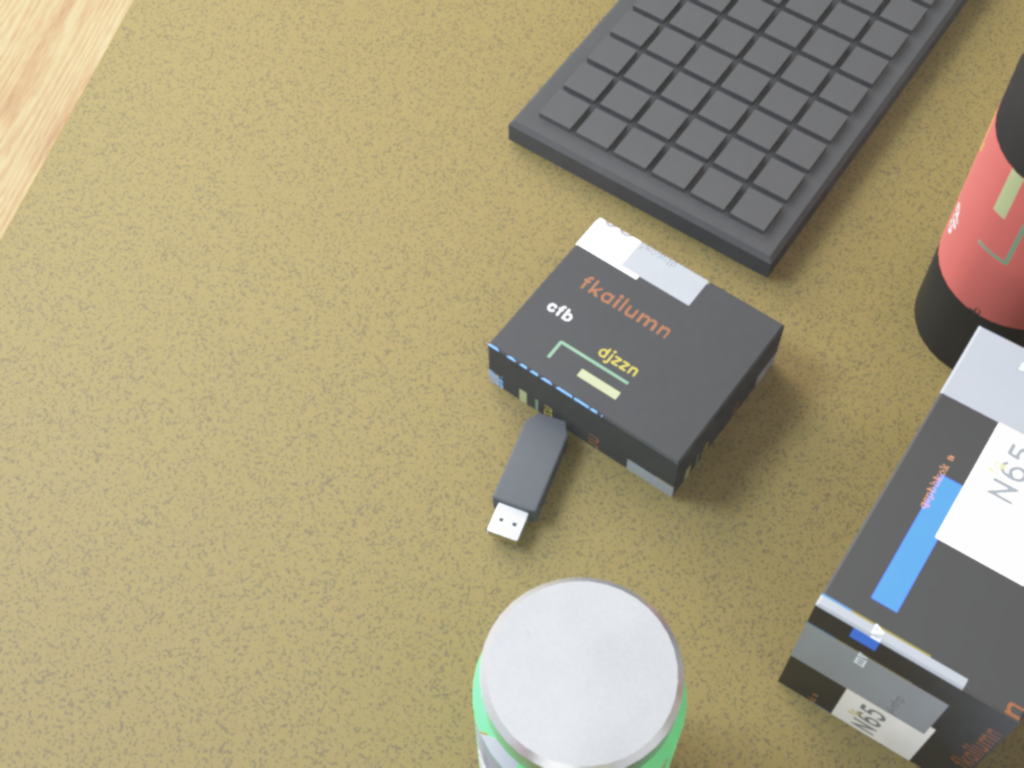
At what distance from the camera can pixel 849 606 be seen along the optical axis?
43.8 cm

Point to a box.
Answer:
(634, 354)

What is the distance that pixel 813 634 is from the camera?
45.7cm

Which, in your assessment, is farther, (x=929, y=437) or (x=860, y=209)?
(x=860, y=209)

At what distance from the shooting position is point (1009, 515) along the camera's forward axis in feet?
1.49

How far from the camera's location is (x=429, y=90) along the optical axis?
643 mm

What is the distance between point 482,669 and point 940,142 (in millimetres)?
353

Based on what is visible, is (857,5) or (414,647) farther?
(857,5)

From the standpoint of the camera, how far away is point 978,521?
452mm

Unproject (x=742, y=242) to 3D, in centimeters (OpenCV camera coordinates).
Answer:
(9.4, -5.8, 58.3)

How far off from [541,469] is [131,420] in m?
0.16

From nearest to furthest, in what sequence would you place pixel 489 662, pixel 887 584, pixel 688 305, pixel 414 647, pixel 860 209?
1. pixel 489 662
2. pixel 887 584
3. pixel 414 647
4. pixel 688 305
5. pixel 860 209

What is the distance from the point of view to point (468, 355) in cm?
57.3

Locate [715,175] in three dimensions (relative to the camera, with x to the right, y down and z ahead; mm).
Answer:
(85, -87, 596)

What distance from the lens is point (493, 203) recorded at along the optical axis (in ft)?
2.00

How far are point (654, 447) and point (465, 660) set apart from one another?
0.10 metres

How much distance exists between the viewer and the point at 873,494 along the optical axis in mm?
541

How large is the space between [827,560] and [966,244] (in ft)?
0.41
